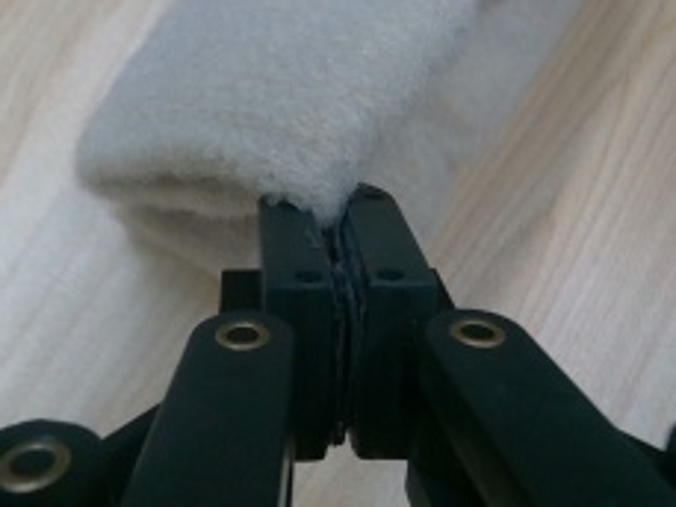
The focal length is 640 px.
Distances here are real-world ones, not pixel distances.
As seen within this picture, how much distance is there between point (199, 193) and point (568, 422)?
7.1 cm

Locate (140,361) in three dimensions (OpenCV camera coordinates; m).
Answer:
(-0.048, 0.026, 0.152)

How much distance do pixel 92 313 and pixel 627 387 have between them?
133 mm

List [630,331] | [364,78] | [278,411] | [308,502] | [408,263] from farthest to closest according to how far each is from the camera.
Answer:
[630,331] → [308,502] → [364,78] → [408,263] → [278,411]

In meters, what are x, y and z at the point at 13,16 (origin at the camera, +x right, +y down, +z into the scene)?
(-0.097, -0.071, 0.182)

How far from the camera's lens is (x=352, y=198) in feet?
0.35

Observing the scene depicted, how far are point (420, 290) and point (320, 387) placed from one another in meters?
0.02

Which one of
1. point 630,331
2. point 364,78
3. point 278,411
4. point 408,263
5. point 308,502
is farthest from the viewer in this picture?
point 630,331

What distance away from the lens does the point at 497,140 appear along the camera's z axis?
0.603ft

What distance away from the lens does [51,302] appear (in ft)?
0.51

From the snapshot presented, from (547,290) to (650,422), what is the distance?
39 mm

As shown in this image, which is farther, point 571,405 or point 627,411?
point 627,411

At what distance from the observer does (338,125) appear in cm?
10.6

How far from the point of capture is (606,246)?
0.18m

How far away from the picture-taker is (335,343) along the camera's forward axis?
84mm

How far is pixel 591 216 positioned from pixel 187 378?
5.58 inches

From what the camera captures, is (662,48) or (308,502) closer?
(308,502)

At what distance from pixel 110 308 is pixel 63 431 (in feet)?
0.33

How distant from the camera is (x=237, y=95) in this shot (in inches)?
4.30

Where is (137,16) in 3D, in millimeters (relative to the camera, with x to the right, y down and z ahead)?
(-60, -71, 186)

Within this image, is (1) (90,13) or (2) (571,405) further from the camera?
(1) (90,13)

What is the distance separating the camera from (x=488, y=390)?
6.8 cm

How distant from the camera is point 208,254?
0.15 m
